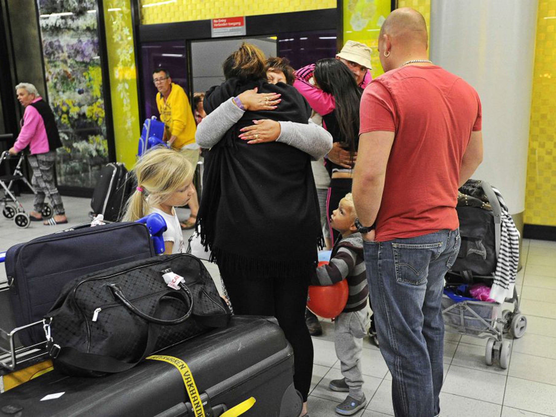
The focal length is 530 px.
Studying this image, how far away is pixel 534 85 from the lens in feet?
17.3

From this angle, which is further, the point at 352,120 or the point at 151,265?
the point at 352,120

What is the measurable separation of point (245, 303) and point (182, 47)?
5.34 metres

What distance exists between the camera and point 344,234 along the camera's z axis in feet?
8.24

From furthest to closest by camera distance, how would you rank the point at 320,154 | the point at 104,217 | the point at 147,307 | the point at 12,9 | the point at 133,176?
the point at 12,9 → the point at 104,217 → the point at 133,176 → the point at 320,154 → the point at 147,307

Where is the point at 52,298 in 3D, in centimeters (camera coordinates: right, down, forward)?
(-61, 24, 143)

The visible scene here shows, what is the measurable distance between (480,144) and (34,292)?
5.27 feet

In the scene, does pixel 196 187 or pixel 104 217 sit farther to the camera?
pixel 196 187

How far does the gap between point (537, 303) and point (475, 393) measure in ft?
4.78

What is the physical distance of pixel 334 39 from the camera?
5.70 meters

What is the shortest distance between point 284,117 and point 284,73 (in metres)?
0.38

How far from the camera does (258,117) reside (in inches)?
74.8

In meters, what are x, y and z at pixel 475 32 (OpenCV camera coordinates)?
(1.49, -1.33, 3.99)

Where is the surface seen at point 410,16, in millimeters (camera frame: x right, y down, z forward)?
(438, -638, 1759)

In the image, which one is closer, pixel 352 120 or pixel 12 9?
pixel 352 120

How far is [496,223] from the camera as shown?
2.74 metres

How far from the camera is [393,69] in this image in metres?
1.77

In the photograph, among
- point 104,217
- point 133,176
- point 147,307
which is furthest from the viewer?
point 104,217

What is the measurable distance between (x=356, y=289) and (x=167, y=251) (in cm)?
87

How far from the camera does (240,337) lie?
1477 millimetres

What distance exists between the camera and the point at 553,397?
2.53m

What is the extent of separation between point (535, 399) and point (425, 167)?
149 cm

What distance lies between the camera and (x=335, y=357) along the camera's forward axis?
2.95 meters
